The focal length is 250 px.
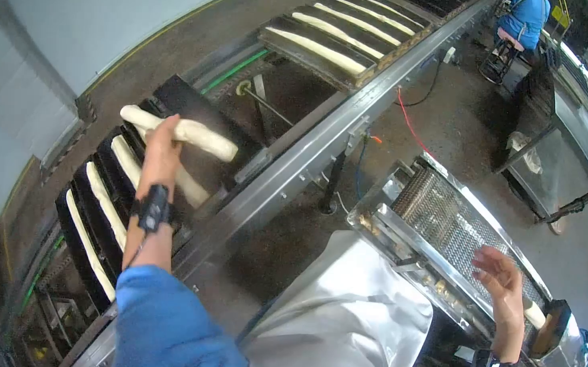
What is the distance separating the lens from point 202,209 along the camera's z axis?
1.489ft

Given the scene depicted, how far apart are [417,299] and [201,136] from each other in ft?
2.441

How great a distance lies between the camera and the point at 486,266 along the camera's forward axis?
314mm

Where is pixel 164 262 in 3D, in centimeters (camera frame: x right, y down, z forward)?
(-19.8, 12.0, 32.2)

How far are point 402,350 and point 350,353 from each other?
0.336 m

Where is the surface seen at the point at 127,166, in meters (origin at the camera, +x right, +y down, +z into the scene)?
(-0.395, -0.041, 0.486)

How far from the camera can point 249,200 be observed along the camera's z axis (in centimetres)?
51.0

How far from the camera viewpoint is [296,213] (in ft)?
4.368

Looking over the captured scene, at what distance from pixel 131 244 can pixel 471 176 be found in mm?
1859

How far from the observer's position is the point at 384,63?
23.51 inches

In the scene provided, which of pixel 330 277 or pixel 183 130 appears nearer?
pixel 183 130

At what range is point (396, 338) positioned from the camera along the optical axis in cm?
48.6

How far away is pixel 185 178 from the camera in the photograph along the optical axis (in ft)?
1.554

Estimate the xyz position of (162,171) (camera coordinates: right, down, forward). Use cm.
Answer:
(-21.1, -2.0, 35.4)

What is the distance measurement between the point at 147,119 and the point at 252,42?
1.342 feet

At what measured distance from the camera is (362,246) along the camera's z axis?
64.1 centimetres

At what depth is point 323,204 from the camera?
129.0 cm

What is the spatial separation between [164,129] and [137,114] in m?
0.196

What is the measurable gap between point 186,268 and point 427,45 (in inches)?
39.61
